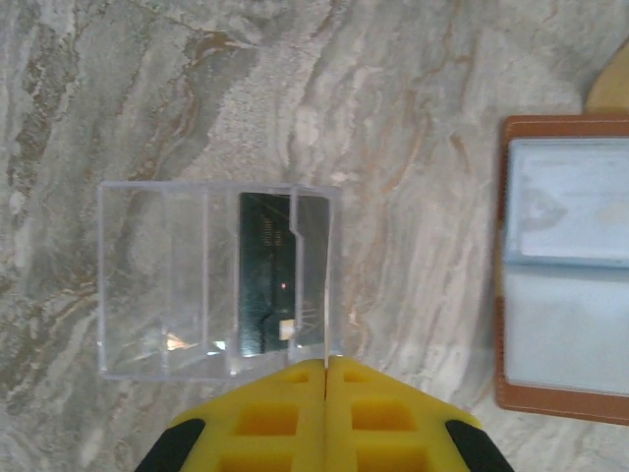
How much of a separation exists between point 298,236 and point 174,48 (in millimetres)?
161

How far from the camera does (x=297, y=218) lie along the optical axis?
197mm

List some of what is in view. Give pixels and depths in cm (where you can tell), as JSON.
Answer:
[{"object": "dark credit card", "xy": [263, 275], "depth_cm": 20.6}, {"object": "clear plastic box", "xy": [167, 285]}]

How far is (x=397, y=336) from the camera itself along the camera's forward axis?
0.759 feet

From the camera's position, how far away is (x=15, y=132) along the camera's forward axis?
281 millimetres

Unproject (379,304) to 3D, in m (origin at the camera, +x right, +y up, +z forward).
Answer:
(0.036, -0.041, 0.233)

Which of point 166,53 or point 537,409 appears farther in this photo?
point 166,53

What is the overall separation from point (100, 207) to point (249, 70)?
0.461ft

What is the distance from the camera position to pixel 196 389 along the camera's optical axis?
10.19 inches

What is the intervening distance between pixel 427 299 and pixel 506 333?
0.151ft

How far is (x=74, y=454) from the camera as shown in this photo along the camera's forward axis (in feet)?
0.920

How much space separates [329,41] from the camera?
0.764ft

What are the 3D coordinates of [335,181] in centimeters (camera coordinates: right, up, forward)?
(1.0, 3.4, 23.5)

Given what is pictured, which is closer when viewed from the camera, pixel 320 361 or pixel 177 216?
pixel 320 361

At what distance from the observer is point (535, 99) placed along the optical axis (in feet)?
0.694

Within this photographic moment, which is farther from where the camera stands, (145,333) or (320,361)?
(145,333)

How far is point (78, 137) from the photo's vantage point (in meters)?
0.270

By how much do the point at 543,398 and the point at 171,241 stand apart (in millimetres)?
235
